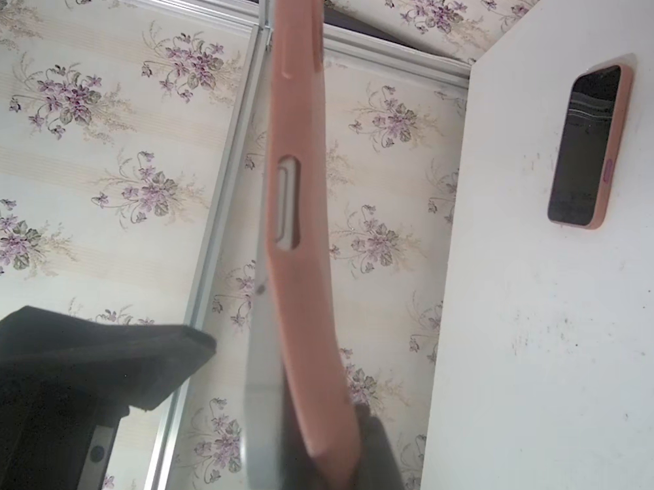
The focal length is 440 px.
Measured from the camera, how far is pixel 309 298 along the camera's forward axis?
0.302 ft

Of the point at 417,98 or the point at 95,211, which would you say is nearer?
the point at 95,211

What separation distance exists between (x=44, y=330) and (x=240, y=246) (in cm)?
59.0

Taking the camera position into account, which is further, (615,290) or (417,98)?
(417,98)

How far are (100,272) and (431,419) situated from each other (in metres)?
0.560

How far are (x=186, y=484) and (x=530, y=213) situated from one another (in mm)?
618

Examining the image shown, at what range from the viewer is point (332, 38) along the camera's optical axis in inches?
30.15

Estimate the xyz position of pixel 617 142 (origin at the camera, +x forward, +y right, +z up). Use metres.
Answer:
(0.400, 0.270, 0.090)

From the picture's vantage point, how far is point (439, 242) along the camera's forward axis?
2.650 ft

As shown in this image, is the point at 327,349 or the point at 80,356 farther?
the point at 80,356

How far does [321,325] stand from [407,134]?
0.768 meters

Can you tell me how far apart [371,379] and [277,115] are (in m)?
0.711

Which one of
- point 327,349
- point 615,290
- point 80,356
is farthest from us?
point 615,290

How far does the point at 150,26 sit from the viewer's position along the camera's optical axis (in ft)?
2.430

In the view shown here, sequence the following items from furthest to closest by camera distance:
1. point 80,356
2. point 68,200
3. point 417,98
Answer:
point 417,98
point 68,200
point 80,356

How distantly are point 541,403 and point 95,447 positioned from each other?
0.417 metres

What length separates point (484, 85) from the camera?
708 mm

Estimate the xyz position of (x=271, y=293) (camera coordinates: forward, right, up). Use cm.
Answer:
(9.3, -1.1, -0.9)

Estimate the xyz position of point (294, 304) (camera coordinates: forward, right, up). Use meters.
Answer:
(0.091, -0.006, -0.011)

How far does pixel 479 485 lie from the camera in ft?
1.819

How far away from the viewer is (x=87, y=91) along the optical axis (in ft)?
2.360

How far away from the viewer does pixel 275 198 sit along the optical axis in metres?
0.101

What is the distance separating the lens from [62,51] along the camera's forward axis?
28.12 inches
